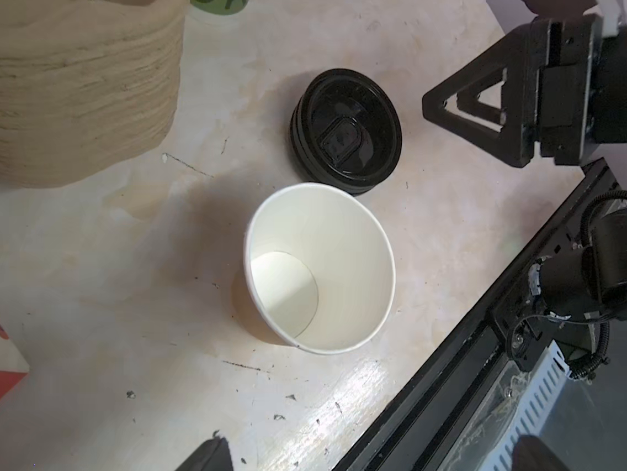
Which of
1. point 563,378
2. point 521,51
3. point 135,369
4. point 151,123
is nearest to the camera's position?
point 521,51

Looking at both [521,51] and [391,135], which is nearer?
[521,51]

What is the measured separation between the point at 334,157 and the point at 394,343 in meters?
0.156

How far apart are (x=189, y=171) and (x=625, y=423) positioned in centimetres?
53.1

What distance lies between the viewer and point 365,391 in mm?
285

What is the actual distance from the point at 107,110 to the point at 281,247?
0.133 meters

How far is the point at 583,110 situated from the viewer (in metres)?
0.168

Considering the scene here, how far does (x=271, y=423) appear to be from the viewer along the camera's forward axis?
252 mm

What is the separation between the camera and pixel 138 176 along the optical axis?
0.887 feet

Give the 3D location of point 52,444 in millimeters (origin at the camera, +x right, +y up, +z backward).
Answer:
(-134, -103, -211)

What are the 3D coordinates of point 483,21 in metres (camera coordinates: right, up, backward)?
(0.253, 0.295, -0.530)

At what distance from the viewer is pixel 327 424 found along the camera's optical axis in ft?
0.874

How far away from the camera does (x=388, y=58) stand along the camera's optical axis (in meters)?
0.414

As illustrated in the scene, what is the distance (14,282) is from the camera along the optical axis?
0.227 meters

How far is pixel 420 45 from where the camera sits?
448 mm

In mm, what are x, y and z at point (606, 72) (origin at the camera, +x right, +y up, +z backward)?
(151, 79, -174)

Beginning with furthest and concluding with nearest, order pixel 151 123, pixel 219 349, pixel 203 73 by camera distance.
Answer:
pixel 203 73, pixel 219 349, pixel 151 123

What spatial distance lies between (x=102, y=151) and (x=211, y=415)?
0.511 ft

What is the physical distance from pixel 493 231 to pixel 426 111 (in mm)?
213

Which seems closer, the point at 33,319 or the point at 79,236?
the point at 33,319

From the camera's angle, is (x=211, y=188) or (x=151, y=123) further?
(x=211, y=188)

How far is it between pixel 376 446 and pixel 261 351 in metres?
0.114

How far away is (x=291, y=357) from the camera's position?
0.271 m
